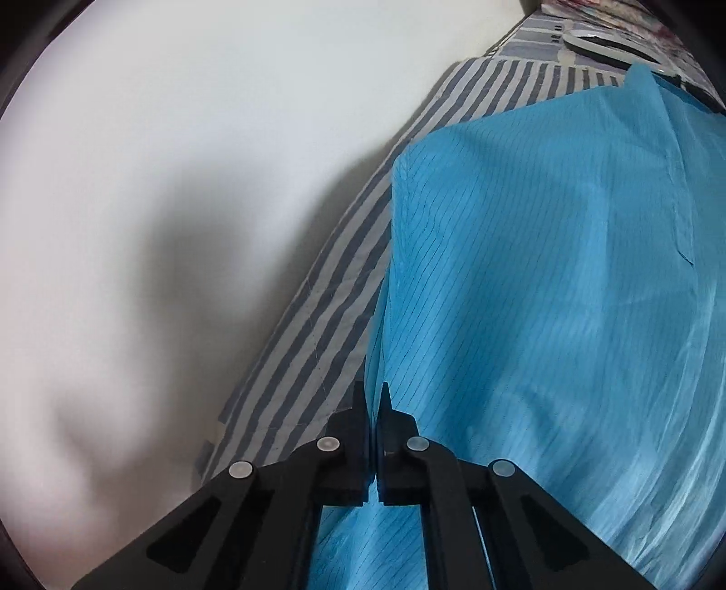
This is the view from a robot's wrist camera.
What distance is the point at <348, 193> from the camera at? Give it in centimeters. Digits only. 26.4
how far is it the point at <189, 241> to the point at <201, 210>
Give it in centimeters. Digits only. 2.6
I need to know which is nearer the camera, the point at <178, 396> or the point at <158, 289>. point at <158, 289>
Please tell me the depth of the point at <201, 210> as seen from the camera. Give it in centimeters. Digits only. 17.9
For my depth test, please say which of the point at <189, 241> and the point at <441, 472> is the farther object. point at <189, 241>
